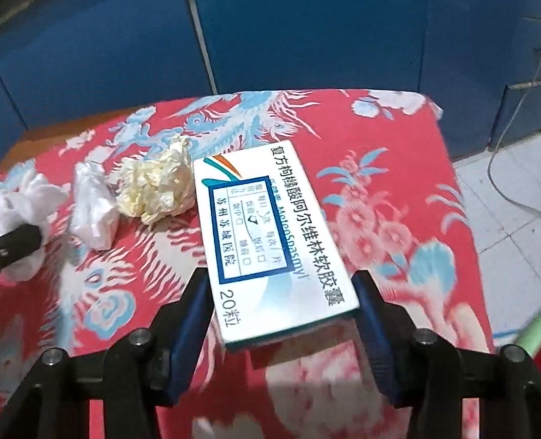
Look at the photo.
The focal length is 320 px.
larger camera distance pixel column 493, row 82 or pixel column 141, row 308	pixel column 493, row 82
distance from the paper ball near column 156, row 186 to the cloth wad near column 25, row 209	9.7 cm
measured distance the bag near column 94, row 204 to pixel column 83, row 292	6.1 cm
the bag near column 94, row 204 camera distance	19.2 cm
camera depth of pixel column 274, row 347	14.7 cm
camera depth of pixel column 83, row 292	18.4 cm
the paper ball near column 156, row 186 range from camera	18.0 cm
spatial distance pixel column 280, row 69 to pixel column 274, row 347	52.2 cm
